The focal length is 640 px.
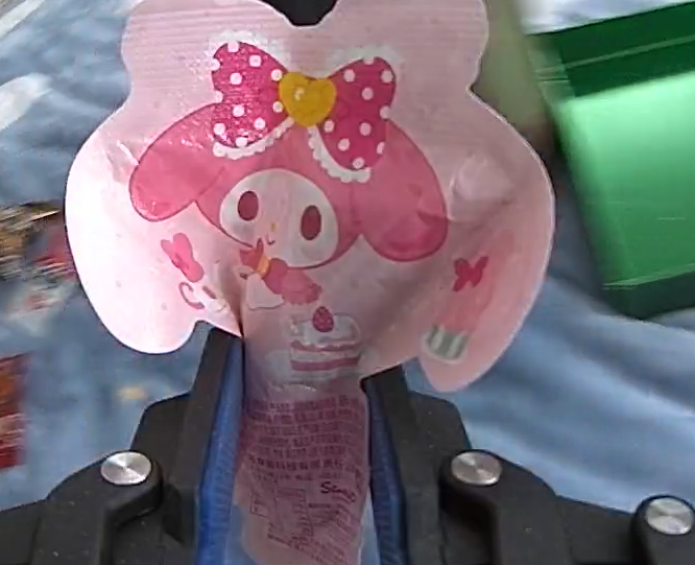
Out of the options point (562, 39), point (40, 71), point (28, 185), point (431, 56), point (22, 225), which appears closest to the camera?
point (431, 56)

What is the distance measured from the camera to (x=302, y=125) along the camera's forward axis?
0.106 m

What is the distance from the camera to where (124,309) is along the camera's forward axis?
0.366 ft

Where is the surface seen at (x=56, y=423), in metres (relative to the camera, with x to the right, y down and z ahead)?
(-0.179, 0.094, 0.370)

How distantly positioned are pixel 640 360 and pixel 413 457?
233 millimetres

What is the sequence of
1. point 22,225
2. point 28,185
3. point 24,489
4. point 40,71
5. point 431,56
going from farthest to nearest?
1. point 40,71
2. point 28,185
3. point 22,225
4. point 24,489
5. point 431,56

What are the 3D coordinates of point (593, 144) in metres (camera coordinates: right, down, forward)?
(0.157, -0.082, 0.380)

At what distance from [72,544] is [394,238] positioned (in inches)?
2.56

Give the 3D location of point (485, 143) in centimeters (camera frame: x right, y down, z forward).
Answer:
(2.2, -2.1, 9.6)

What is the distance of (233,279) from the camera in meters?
0.113

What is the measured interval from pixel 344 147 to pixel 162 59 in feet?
0.123

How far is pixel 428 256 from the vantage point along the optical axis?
9.9 cm

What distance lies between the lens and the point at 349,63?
10.3 centimetres

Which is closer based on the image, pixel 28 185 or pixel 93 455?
pixel 93 455

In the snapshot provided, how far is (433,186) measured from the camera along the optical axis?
9.8 centimetres

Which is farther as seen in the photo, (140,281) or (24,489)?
(24,489)

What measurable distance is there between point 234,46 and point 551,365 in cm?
23.6

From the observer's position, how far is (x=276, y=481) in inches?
4.90

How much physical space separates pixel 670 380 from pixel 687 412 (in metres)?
0.018

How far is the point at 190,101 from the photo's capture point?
0.109m

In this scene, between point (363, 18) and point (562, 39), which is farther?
point (562, 39)

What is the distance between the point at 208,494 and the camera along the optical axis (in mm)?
81

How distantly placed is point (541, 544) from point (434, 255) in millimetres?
47
